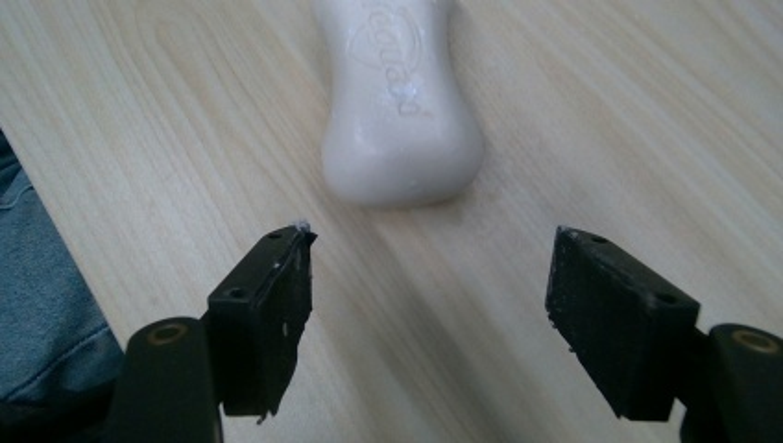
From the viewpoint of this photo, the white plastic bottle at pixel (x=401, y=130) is 4.6 inches away.
